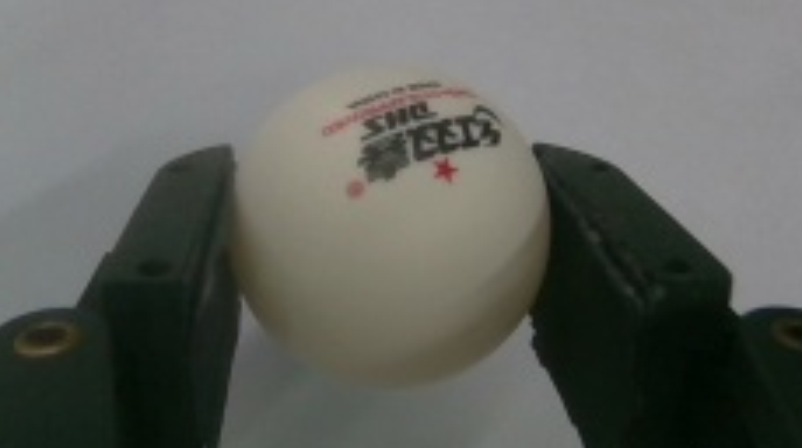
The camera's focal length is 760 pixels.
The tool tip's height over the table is 3.1 cm.
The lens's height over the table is 12.7 cm.
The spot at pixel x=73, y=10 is 0.0 cm above the table.
